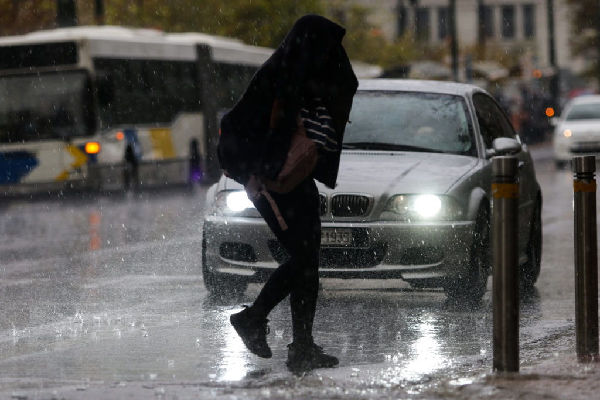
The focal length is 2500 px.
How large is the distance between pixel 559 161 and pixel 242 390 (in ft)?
147

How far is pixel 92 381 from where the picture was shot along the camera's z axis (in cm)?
1134

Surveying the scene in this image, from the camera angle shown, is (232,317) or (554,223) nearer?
(232,317)

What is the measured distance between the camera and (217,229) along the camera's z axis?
1716 centimetres

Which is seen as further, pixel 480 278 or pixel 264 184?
pixel 480 278

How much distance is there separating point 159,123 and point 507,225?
3918 cm

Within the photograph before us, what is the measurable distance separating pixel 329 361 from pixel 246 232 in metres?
5.01

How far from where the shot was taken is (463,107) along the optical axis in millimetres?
19047

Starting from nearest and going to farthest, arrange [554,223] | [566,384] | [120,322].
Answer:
1. [566,384]
2. [120,322]
3. [554,223]

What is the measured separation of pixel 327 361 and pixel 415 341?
2156 millimetres

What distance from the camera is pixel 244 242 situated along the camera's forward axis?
16.8 m

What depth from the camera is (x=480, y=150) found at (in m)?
18.4

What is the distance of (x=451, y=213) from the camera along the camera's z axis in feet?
54.6

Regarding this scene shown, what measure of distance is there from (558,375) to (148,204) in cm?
2738

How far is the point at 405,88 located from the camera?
1939 centimetres

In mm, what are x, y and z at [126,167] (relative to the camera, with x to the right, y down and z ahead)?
(-3188, -602, 45906)

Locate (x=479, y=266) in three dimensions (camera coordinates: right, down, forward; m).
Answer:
(1.21, 0.45, 16.92)

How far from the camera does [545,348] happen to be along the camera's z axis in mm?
13469

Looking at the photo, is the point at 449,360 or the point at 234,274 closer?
the point at 449,360

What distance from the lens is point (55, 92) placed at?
4362 centimetres

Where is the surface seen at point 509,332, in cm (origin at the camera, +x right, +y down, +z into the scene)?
(89, 56, 1066)

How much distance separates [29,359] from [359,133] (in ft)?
20.2

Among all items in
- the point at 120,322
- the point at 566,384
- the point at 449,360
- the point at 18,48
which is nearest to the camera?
the point at 566,384
